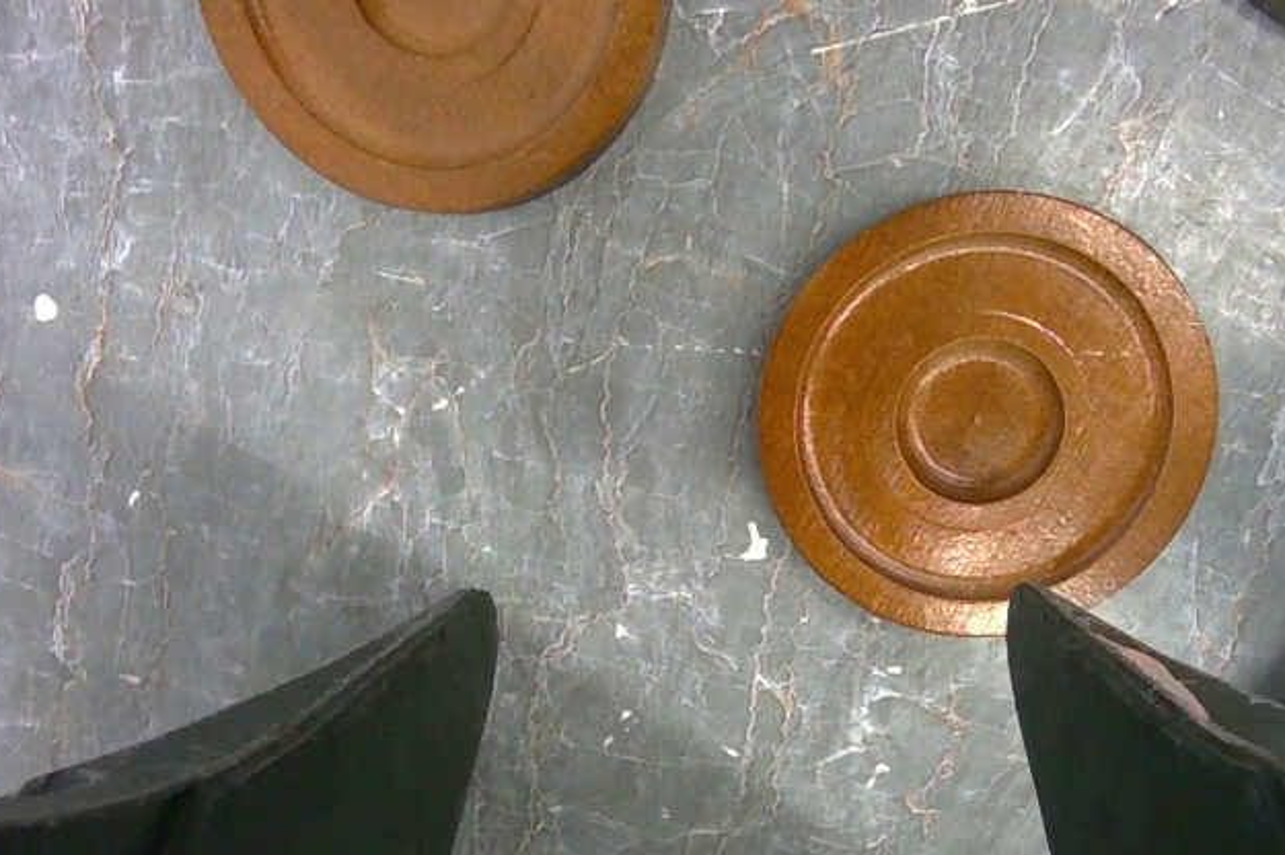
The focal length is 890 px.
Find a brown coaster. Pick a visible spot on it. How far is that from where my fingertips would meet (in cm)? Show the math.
Where the fingertips would meet: at (746, 607), depth ≈ 14.9 cm
Brown coaster: at (989, 412), depth ≈ 21.7 cm
Forward = object depth - fingertip depth = 21.7 - 14.9 = 6.8 cm
Right of the fingertips ≈ 5.9 cm
Down from the fingertips ≈ -3.9 cm
Total distance = √(forward² + right² + down²) = √(6.8² + 5.9² + (-3.9)²) = 9.8 cm
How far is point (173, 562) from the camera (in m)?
0.257
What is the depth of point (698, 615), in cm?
24.7
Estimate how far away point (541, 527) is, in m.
0.243
